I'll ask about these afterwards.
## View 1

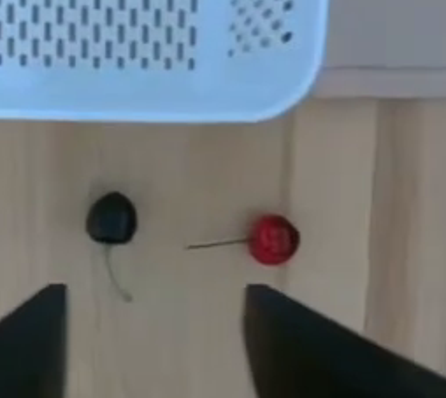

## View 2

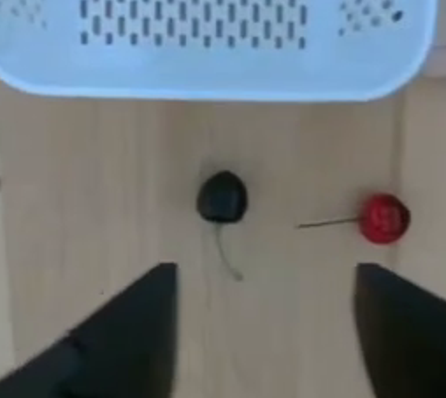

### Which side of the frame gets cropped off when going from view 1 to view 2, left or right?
right

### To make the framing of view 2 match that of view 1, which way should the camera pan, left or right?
right

